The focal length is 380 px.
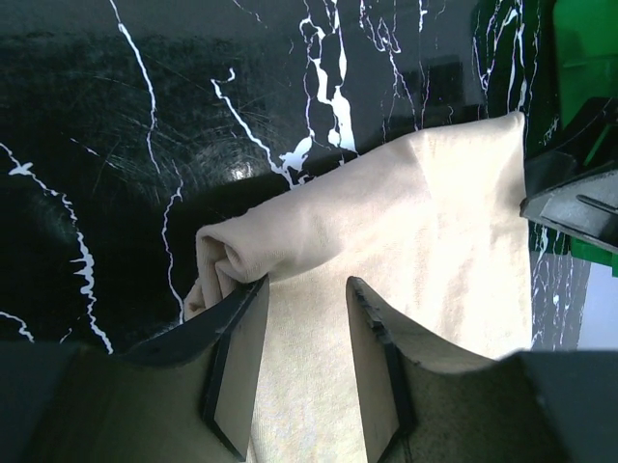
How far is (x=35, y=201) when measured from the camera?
0.10m

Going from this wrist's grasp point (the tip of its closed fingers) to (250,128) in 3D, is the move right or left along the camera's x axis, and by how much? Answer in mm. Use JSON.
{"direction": "left", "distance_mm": 21}

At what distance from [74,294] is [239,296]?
5.2 cm

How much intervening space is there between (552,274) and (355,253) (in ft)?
1.38

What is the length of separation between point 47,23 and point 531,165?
11.55 inches

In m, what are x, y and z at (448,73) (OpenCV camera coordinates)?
(0.085, -0.100, 0.230)

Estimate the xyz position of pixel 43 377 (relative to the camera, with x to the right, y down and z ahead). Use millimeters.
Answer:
(-23, 12, 33)

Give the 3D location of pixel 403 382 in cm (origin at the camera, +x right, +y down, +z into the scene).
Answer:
(1.5, 2.4, 6.1)

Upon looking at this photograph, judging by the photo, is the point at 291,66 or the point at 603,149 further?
the point at 603,149

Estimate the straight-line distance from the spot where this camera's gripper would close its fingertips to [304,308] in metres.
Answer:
0.02

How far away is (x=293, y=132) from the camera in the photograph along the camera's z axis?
16.0cm

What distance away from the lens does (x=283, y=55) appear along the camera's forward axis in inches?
5.86

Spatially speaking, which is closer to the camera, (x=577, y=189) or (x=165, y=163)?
(x=165, y=163)

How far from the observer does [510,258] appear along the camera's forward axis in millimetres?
263

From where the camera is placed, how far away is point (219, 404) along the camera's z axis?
7.4 cm

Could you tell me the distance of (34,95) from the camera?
0.10 meters

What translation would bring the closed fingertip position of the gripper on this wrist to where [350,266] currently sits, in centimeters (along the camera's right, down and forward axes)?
(2.0, -0.4, 2.8)

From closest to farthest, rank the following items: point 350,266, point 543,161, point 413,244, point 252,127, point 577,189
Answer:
point 252,127
point 350,266
point 413,244
point 577,189
point 543,161

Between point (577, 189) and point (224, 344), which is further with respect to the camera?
point (577, 189)

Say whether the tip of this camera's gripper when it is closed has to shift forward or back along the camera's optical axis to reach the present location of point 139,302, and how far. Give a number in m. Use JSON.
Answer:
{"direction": "back", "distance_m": 0.020}

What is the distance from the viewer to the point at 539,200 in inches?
9.36

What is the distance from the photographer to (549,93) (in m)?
0.35

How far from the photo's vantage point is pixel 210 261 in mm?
135

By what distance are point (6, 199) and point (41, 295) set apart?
0.03 m

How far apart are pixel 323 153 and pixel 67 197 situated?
104mm

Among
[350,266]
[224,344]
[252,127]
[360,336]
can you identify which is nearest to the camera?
[224,344]

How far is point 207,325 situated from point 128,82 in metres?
0.08
